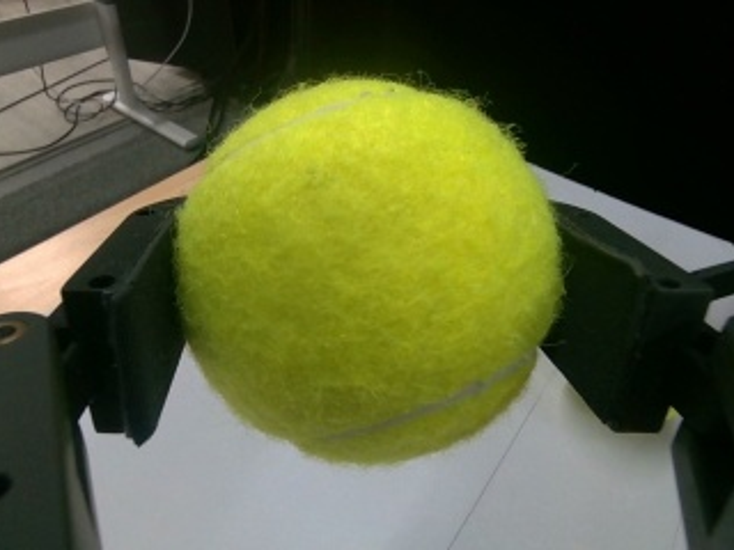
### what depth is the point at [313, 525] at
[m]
0.261 meters

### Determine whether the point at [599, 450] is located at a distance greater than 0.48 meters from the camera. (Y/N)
N

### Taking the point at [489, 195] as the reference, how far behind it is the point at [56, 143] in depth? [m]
1.615 meters

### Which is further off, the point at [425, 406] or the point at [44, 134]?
The point at [44, 134]

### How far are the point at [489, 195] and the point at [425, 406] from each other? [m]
0.027 meters

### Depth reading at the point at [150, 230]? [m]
0.084 meters

